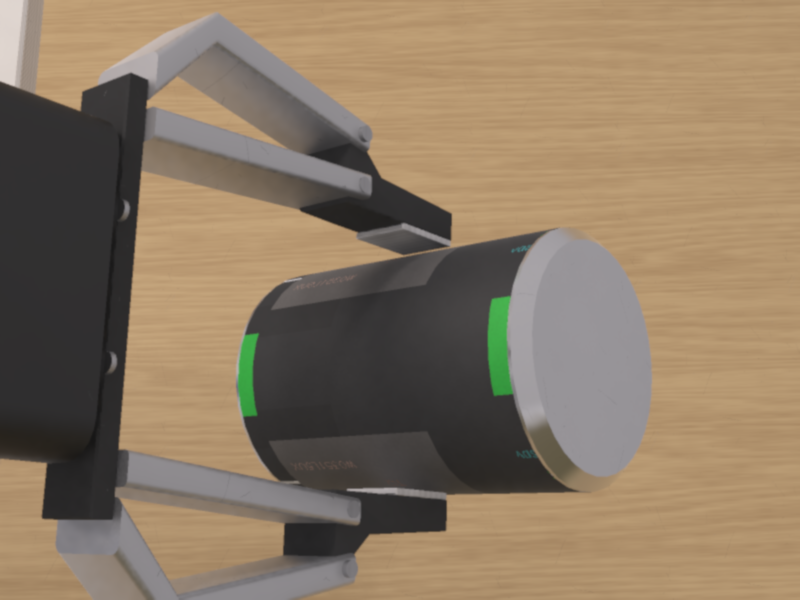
Tell me how far into the scene the can located at x=451, y=371 sits, measured from the camera. About 0.300 meters.
In the actual world, the point at x=416, y=426 is how far from the can located at x=451, y=371? Close to 0.021 meters.
How far back from the lens is the point at x=578, y=405? It's roughly 0.304 meters from the lens.
